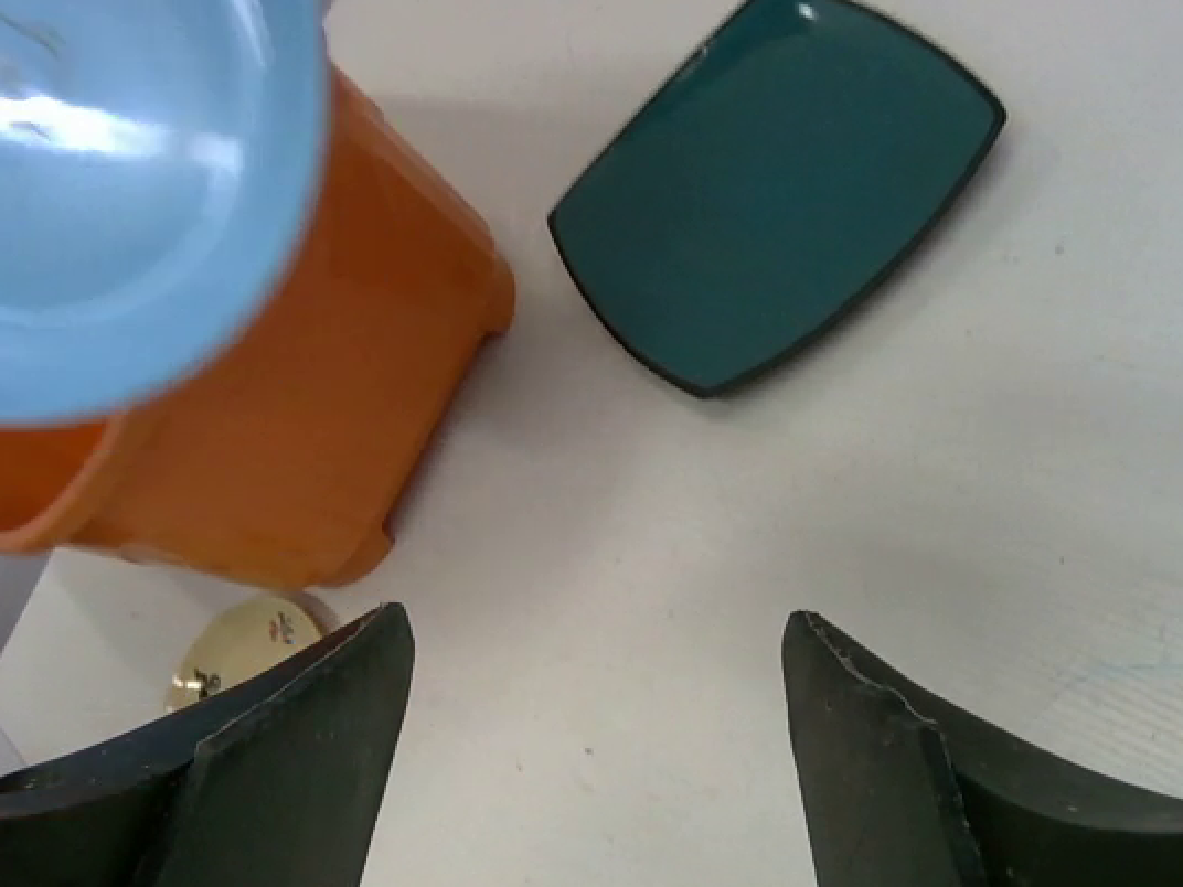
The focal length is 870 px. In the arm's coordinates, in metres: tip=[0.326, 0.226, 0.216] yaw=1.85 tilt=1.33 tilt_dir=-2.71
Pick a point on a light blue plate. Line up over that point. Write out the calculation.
Light blue plate: at (129, 140)
Going straight down, the gripper lands at: (906, 770)
Gap right in the image ≈ -0.148 m
Gap up in the image ≈ 0.163 m
Image right, in the arm's axes = (cos(yaw), sin(yaw)) = (cos(1.85), sin(1.85)) = (-0.276, 0.961)
Image up, in the arm's axes = (-sin(yaw), cos(yaw)) = (-0.961, -0.276)
Move = gap right * image right + gap up * image up = -0.148 * (-0.276, 0.961) + 0.163 * (-0.961, -0.276) = (-0.116, -0.187) m
Target = tip + move = (0.326, 0.226) + (-0.116, -0.187) = (0.210, 0.039) m
Distance to move = sqrt((-0.116)^2 + (-0.187)^2) = 0.220 m
Lined up to begin with (within 0.02 m)? 0.220 >= 0.02, so no
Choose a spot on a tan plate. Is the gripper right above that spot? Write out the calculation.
Tan plate: at (265, 629)
Going straight down, the gripper lands at: (906, 770)
Gap right in the image ≈ -0.360 m
Gap up in the image ≈ 0.100 m
Image right, in the arm's axes = (cos(yaw), sin(yaw)) = (cos(1.85), sin(1.85)) = (-0.276, 0.961)
Image up, in the arm's axes = (-sin(yaw), cos(yaw)) = (-0.961, -0.276)
Move = gap right * image right + gap up * image up = -0.360 * (-0.276, 0.961) + 0.100 * (-0.961, -0.276) = (0.003, -0.374) m
Target = tip + move = (0.326, 0.226) + (0.003, -0.374) = (0.329, -0.148) m
Distance to move = sqrt(0.003^2 + (-0.374)^2) = 0.374 m
Lined up (within 0.02 m)? 0.374 >= 0.02, so no
